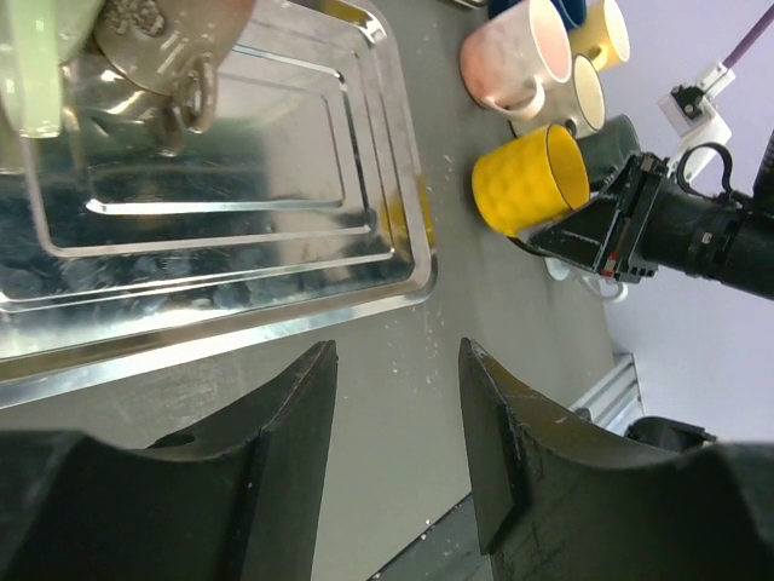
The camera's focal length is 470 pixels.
**Question:** For a vector drawn from the brown mug at 167,45 to the yellow mug at 530,182 in image coordinates, does its horizontal component point left or right?
**Answer:** Right.

**Question:** If this photo were rotated a quarter turn clockwise, would the pale green mug at 44,33 end up above or below the yellow mug at 530,182?
**Answer:** Above.

**Question:** Pulling the pale green mug at 44,33 to centre it in the picture: is the leading edge its right or left side?
**Answer:** Right.

**Question:** Sorting items by how far they are from the camera, farthest first, does the yellow mug at 530,182 come after the pale green mug at 44,33?
**Answer:** No.

